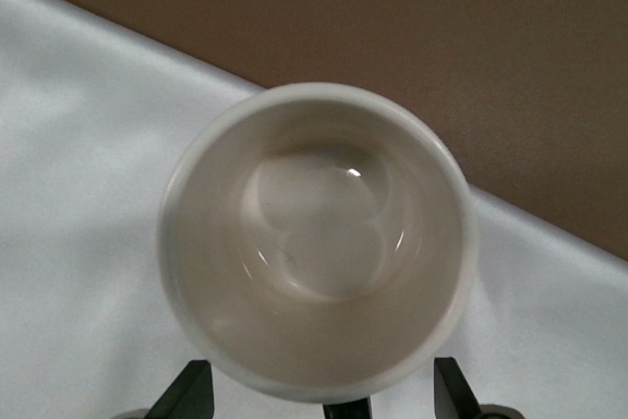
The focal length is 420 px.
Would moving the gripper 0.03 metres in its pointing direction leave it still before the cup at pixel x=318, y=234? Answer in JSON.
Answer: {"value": true}
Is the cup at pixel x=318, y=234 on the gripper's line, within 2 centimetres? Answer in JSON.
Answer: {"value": false}
